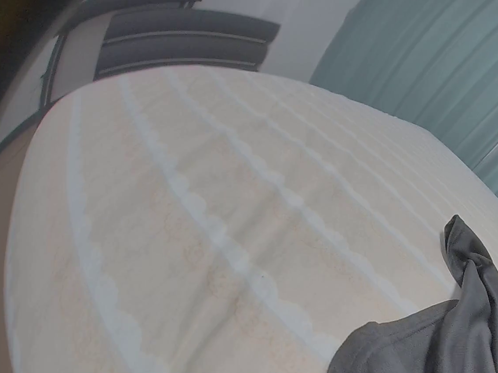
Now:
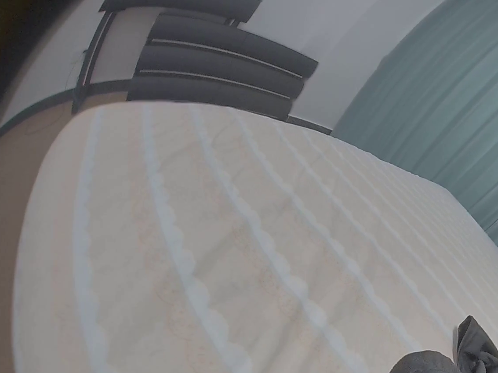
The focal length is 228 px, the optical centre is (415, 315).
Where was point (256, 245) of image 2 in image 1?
[234, 149]
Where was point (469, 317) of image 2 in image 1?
[455, 216]
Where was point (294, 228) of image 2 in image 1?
[270, 139]
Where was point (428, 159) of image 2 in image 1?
[406, 104]
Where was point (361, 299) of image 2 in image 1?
[340, 192]
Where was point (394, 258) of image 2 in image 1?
[373, 168]
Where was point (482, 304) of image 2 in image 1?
[471, 220]
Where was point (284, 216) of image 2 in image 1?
[259, 131]
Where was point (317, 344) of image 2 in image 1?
[294, 219]
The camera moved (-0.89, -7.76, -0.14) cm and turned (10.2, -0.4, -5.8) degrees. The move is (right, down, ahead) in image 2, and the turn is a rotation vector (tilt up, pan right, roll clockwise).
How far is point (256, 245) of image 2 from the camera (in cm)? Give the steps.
In image 1: (234, 149)
Lens distortion: too large to triangulate
Estimated depth ~ 17.3 cm
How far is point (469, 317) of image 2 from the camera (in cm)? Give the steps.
In image 1: (455, 216)
Lens distortion: too large to triangulate
Estimated depth ~ 31.5 cm
